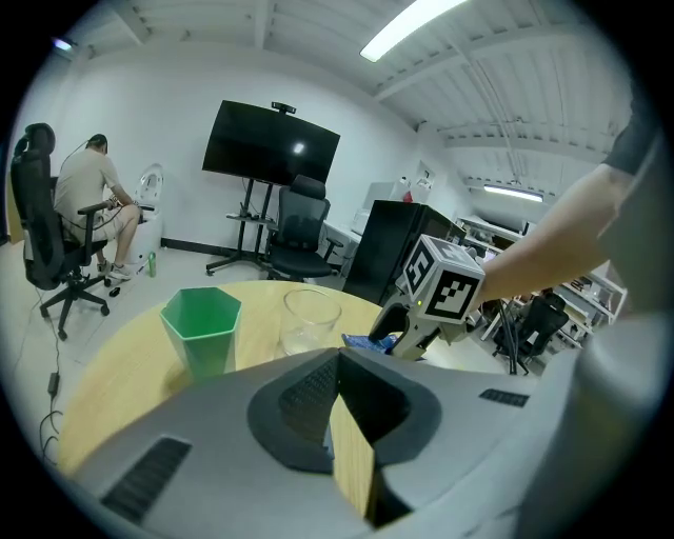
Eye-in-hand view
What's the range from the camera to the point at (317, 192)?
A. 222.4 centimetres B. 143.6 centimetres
A.

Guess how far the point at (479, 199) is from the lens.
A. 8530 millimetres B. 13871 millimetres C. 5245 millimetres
C.

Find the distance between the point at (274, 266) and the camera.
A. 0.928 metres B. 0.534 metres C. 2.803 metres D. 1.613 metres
D.

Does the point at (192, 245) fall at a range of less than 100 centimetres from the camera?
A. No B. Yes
A.

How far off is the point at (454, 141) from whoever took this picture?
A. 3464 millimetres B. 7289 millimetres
A.

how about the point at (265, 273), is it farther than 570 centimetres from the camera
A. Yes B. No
B.

